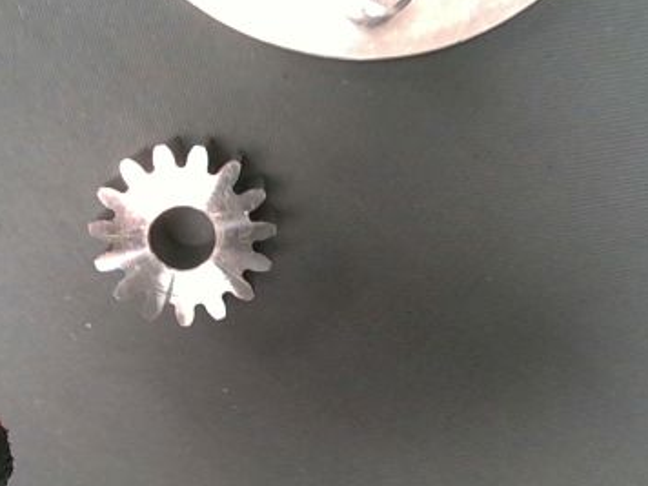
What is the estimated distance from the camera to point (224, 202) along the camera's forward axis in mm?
156

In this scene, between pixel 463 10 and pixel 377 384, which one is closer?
pixel 463 10

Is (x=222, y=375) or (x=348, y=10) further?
(x=222, y=375)

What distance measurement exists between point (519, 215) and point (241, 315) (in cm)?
7.8

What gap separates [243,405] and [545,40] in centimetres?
12.3

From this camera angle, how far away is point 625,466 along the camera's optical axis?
0.210m

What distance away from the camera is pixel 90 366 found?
18.8cm

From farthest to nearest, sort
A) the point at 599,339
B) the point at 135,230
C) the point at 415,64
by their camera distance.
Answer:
the point at 599,339 > the point at 415,64 > the point at 135,230

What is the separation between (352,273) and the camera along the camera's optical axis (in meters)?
0.189

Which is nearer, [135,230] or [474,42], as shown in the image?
[135,230]

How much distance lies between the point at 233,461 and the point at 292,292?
5.3 cm

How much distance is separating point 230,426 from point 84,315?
0.166 feet

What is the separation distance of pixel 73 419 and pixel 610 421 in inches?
6.05

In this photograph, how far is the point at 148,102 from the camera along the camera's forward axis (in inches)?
6.84

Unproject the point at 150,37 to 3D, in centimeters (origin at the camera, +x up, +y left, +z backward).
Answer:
(4.9, 4.2, -17.0)

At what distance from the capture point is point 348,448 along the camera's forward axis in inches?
7.89

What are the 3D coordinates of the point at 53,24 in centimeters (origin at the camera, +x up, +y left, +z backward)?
(5.2, 6.4, -16.8)

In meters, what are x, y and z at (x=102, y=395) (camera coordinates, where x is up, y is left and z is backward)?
(-0.042, 0.061, -0.190)

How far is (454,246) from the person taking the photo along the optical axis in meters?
0.190

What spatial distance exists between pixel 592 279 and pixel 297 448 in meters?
0.094

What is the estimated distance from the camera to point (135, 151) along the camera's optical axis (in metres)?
0.176

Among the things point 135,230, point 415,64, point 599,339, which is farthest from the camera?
point 599,339

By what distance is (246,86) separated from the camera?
6.88 inches
